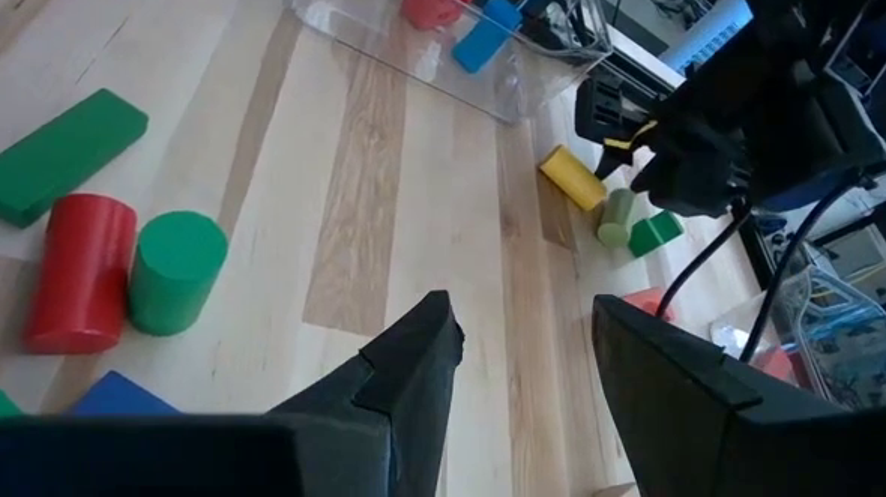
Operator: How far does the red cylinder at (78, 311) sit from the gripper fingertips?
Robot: 17.7 cm
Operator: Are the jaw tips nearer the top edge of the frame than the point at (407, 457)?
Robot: yes
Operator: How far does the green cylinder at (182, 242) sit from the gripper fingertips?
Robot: 14.3 cm
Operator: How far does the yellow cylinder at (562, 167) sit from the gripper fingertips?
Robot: 33.9 cm
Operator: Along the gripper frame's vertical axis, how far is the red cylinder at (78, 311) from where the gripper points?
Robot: down 3.7 cm
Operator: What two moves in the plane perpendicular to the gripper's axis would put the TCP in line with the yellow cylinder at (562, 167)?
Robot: right 5.8 cm, down 4.7 cm
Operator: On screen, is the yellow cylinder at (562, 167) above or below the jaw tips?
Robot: above
